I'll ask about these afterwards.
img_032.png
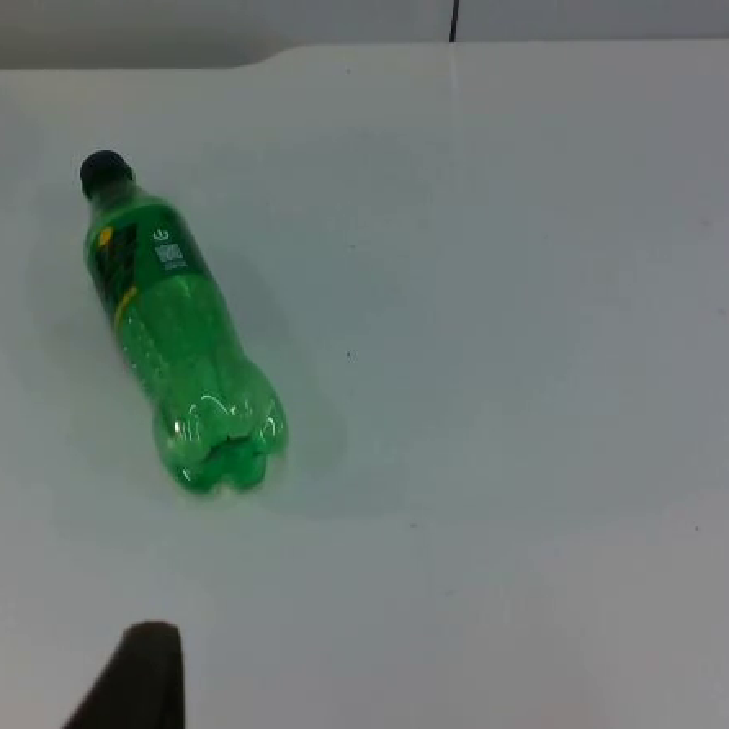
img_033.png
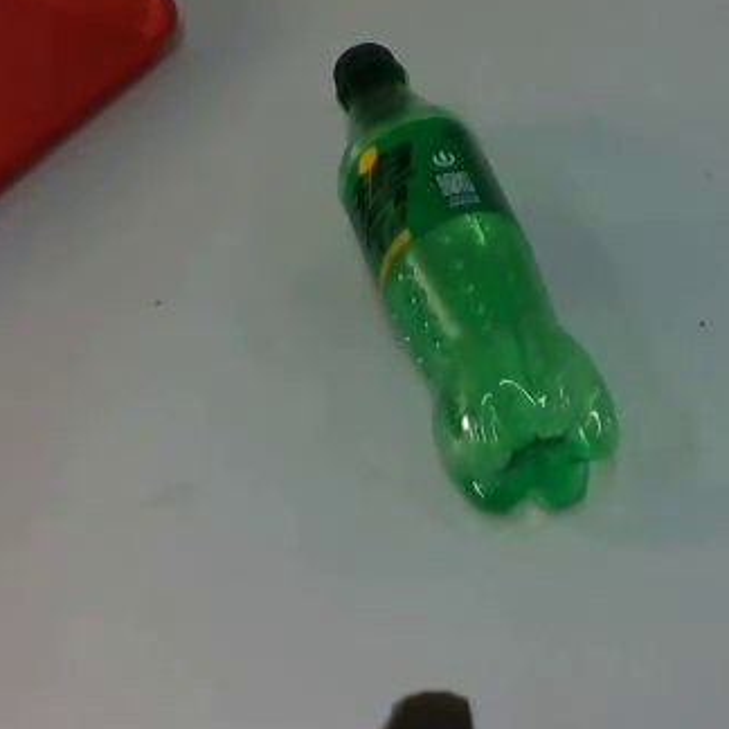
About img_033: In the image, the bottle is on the right.
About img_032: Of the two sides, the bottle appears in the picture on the left.
